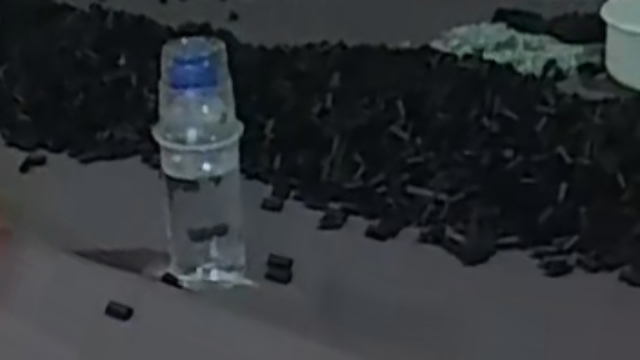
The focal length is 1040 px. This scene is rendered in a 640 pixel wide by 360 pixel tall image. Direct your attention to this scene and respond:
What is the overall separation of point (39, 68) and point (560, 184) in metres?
0.587

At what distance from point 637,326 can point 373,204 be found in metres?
0.247

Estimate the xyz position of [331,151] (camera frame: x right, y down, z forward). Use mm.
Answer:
(10, -26, 956)

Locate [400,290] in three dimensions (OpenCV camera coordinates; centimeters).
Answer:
(6.0, 8.3, 79.7)

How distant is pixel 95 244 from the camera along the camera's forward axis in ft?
2.886

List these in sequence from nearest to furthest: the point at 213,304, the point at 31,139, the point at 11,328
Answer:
the point at 11,328
the point at 213,304
the point at 31,139

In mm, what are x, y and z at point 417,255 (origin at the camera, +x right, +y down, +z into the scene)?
(76, 60, 839)

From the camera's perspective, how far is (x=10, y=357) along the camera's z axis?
2.183 feet

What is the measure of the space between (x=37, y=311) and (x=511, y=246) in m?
0.372

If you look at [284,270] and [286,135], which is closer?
[284,270]

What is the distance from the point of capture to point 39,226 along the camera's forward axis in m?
0.912

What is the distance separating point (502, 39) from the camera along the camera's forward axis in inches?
48.55

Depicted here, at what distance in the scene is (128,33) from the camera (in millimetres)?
1172

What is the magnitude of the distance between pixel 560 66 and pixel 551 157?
1.078 feet

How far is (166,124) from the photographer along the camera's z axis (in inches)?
28.92

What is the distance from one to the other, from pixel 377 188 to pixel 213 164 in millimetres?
199

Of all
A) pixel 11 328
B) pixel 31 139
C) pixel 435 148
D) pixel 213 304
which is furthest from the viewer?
pixel 31 139

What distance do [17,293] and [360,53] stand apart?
47.7 cm

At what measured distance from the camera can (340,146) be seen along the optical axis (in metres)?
0.959

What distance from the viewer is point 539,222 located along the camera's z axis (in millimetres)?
834

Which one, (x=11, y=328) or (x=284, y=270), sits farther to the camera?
(x=284, y=270)

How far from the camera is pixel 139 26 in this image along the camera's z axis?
1200mm

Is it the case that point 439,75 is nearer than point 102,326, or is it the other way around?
point 102,326
